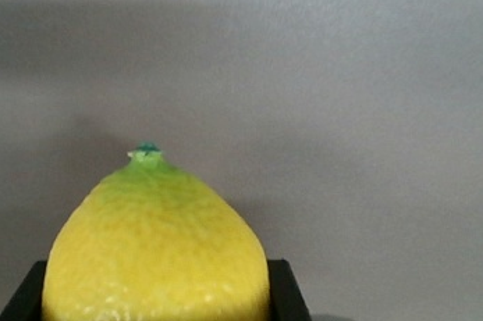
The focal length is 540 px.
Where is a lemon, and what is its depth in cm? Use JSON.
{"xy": [156, 284], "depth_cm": 11.8}
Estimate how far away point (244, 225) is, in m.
0.146
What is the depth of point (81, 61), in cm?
18.8
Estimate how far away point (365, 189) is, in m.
0.201
